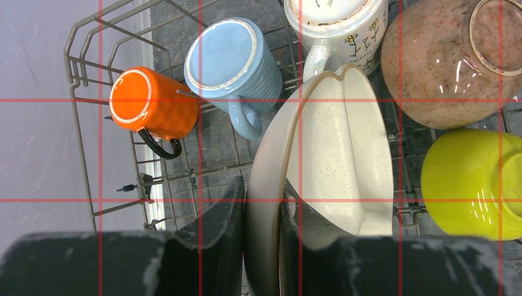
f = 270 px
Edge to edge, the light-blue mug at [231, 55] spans 12.1 cm.
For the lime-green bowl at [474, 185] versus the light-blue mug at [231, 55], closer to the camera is the lime-green bowl.
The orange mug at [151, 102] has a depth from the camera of 32.0 cm.
